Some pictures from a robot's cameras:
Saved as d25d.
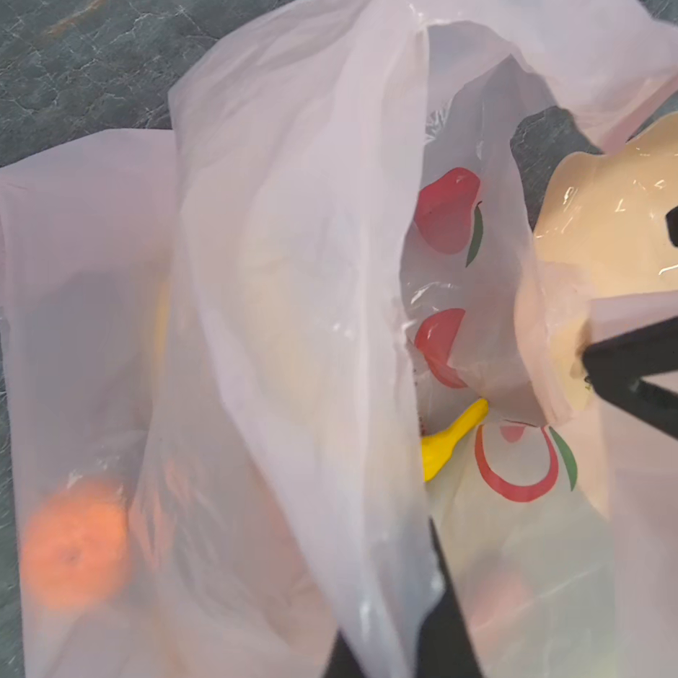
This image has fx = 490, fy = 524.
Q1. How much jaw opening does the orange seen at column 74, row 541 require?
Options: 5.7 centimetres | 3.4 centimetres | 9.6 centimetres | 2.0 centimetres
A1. 5.7 centimetres

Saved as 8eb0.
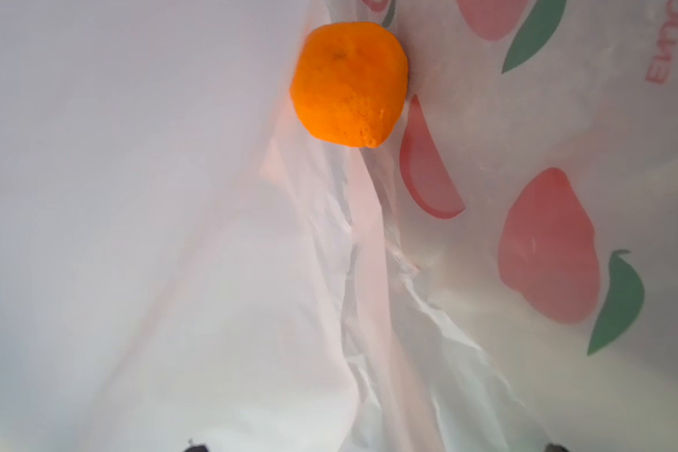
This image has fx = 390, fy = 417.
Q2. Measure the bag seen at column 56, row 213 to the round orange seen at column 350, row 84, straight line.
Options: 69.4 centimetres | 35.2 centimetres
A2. 35.2 centimetres

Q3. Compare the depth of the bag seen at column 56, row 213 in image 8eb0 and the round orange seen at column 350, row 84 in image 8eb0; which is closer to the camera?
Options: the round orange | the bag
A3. the round orange

